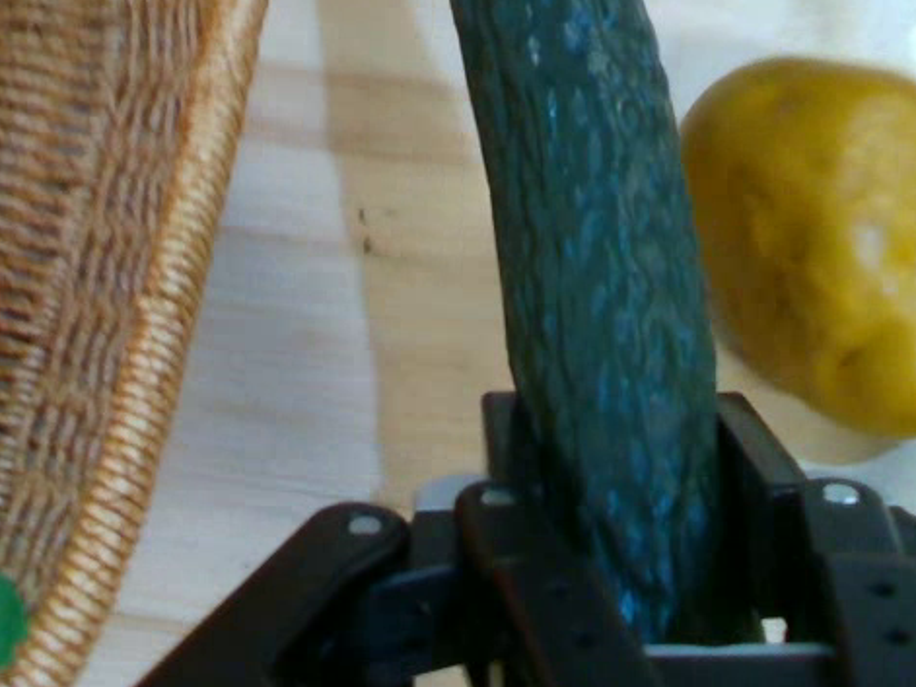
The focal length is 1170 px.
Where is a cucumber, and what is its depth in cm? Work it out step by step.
Position in the image: (605, 316)
Endpoints: (495, 227), (685, 192)
Apparent size = √((685 - 495)² + (227 - 192)²) = 193 px
Physical size ≈ 2.6 cm
Distance = focal length × physical size / apparent size = 1170 × 2.6 / 193 = 15.8 cm
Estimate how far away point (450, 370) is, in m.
0.284
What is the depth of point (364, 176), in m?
0.300
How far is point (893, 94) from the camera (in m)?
0.252
